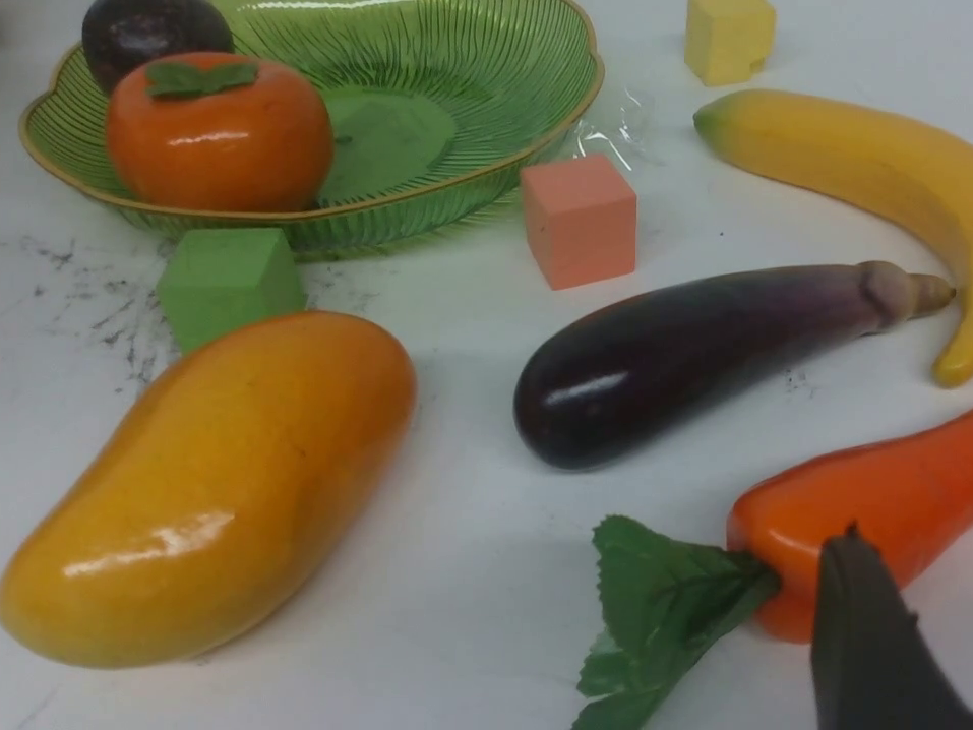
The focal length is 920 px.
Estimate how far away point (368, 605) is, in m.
0.26
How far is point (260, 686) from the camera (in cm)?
24.1
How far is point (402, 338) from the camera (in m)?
0.34
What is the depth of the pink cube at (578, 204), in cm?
34.9
